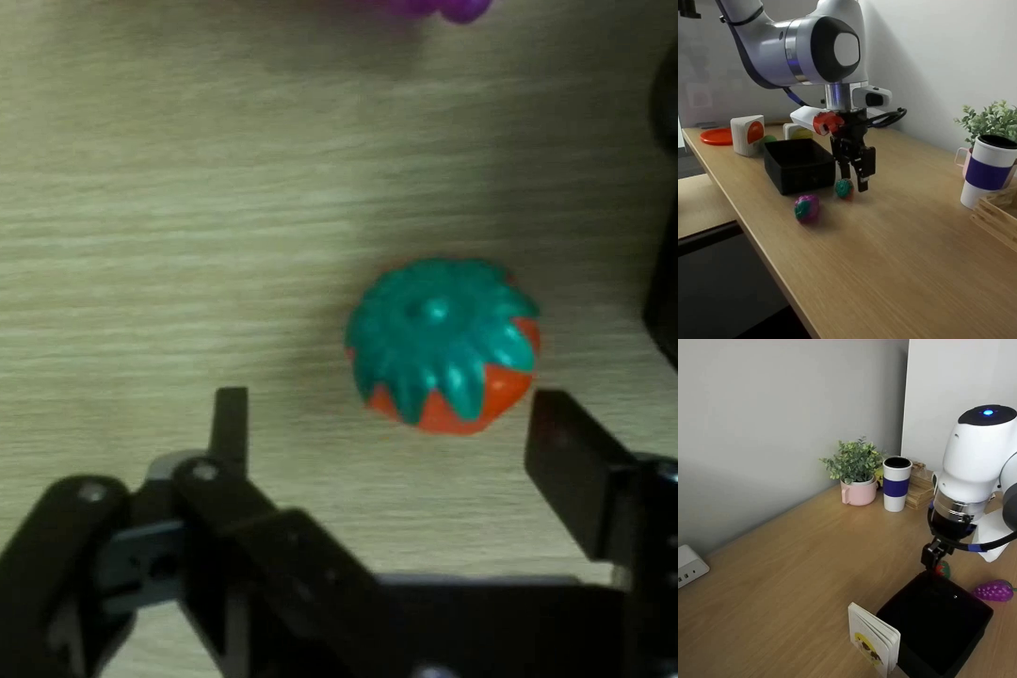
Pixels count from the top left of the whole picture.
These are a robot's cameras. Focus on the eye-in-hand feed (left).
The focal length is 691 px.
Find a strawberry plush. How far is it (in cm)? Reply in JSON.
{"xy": [443, 344], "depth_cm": 16.5}
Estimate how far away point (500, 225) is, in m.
0.182
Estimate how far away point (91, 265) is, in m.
0.202
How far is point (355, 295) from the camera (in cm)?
19.6
